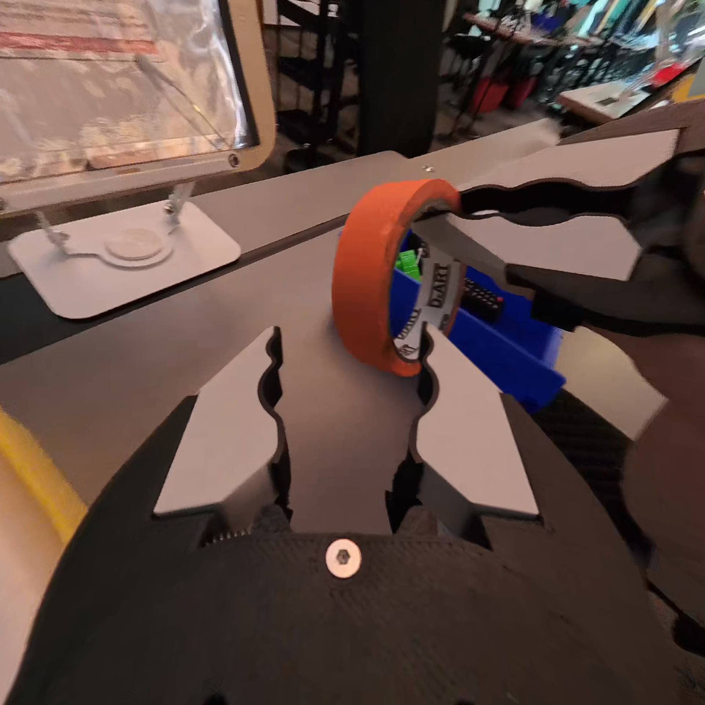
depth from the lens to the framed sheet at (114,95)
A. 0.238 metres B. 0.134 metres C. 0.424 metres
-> A
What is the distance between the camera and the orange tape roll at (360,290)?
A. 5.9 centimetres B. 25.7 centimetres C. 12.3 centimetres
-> C
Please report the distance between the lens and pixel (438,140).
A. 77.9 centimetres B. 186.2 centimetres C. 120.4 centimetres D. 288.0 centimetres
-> D
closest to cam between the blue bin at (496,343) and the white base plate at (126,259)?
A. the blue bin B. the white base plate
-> A
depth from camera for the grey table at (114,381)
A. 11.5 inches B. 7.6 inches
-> A
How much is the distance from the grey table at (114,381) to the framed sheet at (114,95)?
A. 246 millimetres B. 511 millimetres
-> A
